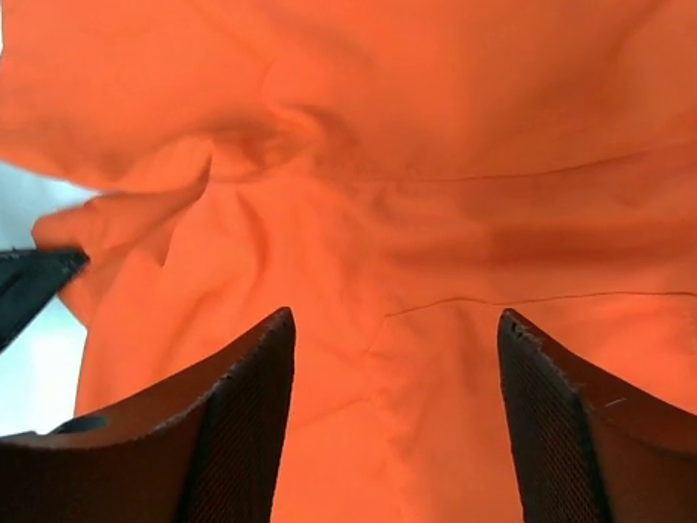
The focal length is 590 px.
> In terms of distance from the camera, does pixel 368,337 exceed pixel 540,209?
Yes
> From the camera's viewpoint, is pixel 394,301 closer in than pixel 105,3?
Yes
> Which is nearer to us in this shot, pixel 585,220 or pixel 322,295?
pixel 585,220
> Estimate the distance that separates pixel 540,209 and pixel 322,295. Give it in m.
0.120
> If I'm looking through this camera, how far away is pixel 690,271 in m?
0.221
> I need the actual distance from pixel 394,301 to pixel 585,220, not the on-screen one. Give it in m.
0.101
